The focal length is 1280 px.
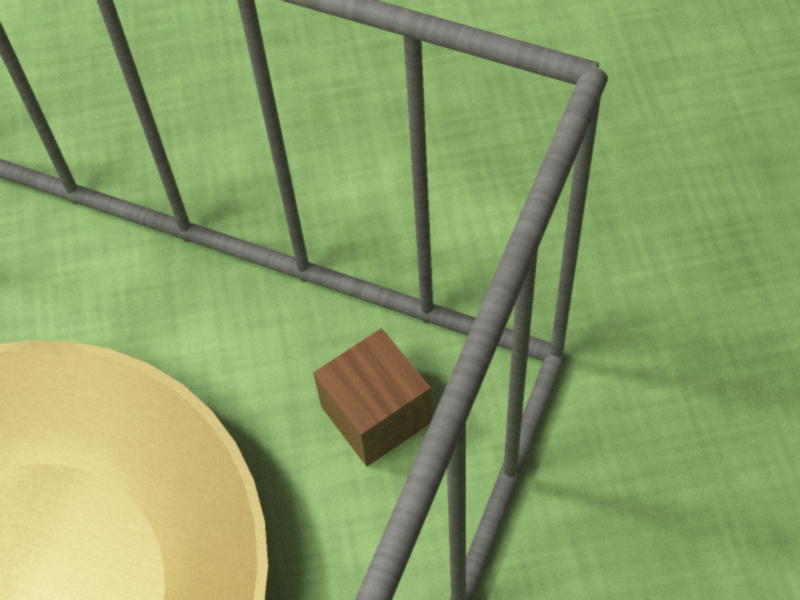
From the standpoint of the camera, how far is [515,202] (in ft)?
1.521

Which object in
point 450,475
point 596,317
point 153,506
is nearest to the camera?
point 450,475

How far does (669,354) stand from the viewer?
431mm

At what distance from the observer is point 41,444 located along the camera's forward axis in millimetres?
418

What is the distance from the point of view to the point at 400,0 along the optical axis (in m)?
0.513

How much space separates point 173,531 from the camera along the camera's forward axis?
40.1 centimetres

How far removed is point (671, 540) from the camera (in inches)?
15.74

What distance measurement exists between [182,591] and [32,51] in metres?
0.235

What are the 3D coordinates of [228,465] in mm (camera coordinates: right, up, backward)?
(-53, -51, -394)

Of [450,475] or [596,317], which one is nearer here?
[450,475]

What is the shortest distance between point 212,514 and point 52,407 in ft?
0.221

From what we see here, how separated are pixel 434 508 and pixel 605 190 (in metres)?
0.136

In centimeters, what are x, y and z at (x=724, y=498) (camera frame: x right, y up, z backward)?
(10.3, -6.3, -40.6)

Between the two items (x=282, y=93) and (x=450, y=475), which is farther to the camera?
(x=282, y=93)

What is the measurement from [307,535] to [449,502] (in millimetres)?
110

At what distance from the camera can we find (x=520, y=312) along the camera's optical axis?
31.1 cm

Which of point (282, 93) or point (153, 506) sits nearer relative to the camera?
point (153, 506)

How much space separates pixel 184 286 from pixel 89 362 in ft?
0.171

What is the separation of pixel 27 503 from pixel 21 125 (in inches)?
6.15

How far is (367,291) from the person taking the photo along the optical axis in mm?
440

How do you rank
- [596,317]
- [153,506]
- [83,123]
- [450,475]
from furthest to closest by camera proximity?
1. [83,123]
2. [596,317]
3. [153,506]
4. [450,475]

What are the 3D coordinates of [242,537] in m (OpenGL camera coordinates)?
(-0.047, -0.071, -0.384)

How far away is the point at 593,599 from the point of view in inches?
15.43
